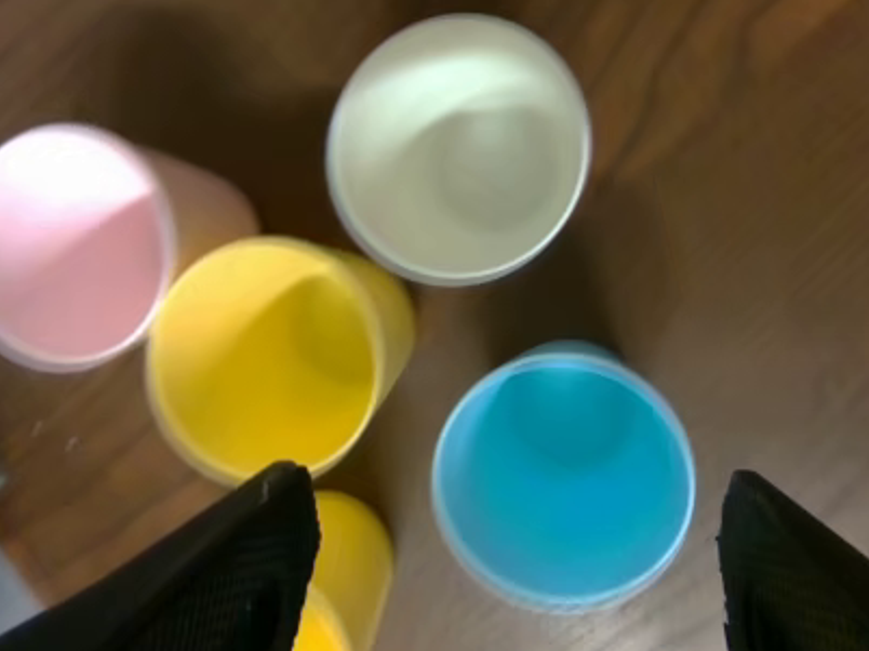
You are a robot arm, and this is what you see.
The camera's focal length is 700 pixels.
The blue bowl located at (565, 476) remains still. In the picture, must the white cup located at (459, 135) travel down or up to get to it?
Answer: down
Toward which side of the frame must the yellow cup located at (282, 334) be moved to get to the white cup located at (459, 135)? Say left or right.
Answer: right
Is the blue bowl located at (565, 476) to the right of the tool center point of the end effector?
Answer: Yes.
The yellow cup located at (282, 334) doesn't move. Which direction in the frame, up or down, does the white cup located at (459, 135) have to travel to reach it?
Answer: down
